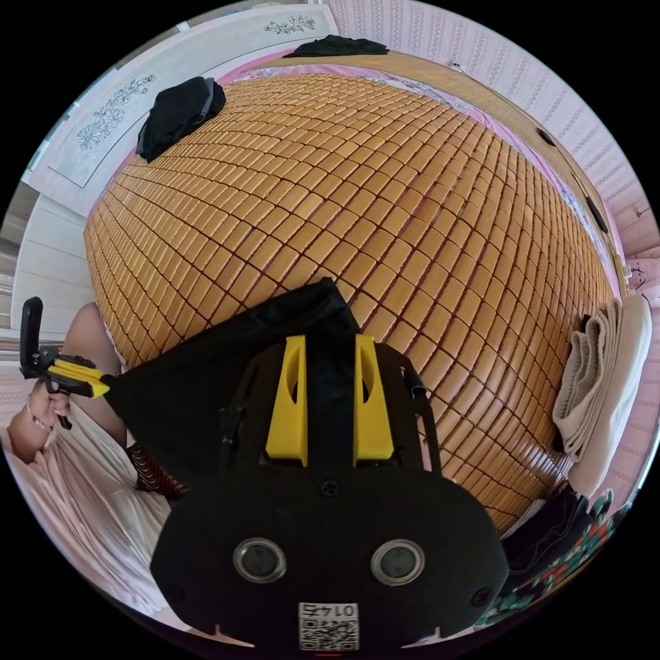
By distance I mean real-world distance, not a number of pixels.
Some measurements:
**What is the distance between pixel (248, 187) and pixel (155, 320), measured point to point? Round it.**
In the real scene, pixel (248, 187) and pixel (155, 320) are separated by 26cm, point to point.

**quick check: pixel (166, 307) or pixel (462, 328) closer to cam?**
Comparing pixel (166, 307) with pixel (462, 328), the nearer to the camera is pixel (462, 328).

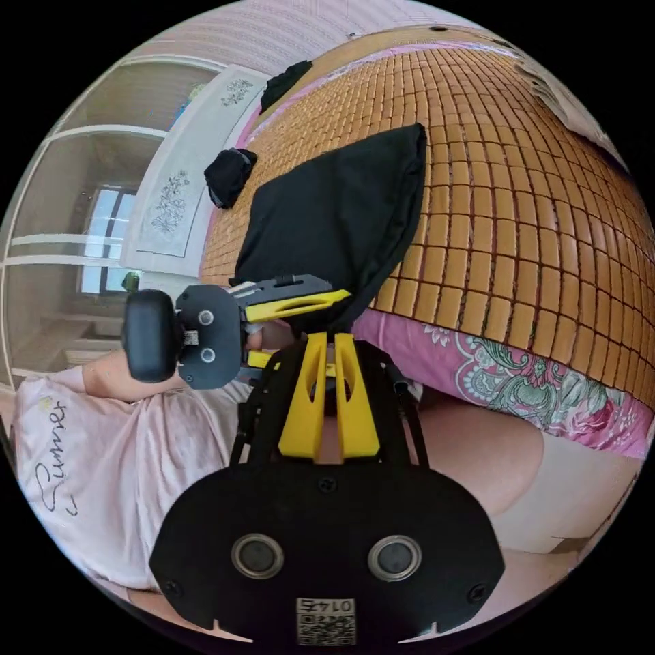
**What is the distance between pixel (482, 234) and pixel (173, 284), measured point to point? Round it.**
In the real scene, pixel (482, 234) and pixel (173, 284) are separated by 171cm, point to point.

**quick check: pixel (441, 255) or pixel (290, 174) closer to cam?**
Comparing pixel (441, 255) with pixel (290, 174), the nearer to the camera is pixel (441, 255).

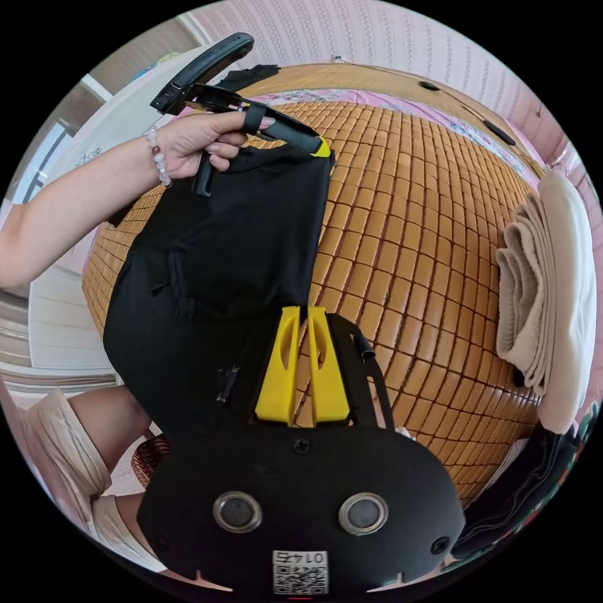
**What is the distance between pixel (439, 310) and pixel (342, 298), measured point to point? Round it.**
In the real scene, pixel (439, 310) and pixel (342, 298) are separated by 14cm, point to point.

